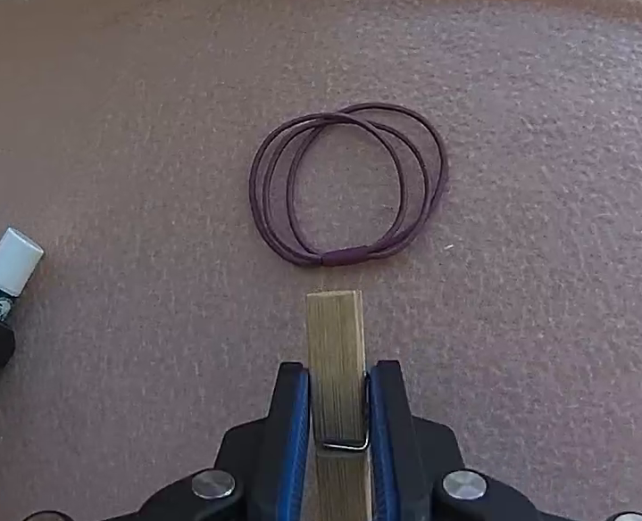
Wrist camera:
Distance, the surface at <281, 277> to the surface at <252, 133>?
About 5.0 cm.

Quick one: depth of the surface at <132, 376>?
15.6 cm from the camera.

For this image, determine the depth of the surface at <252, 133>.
About 17.3 cm from the camera.

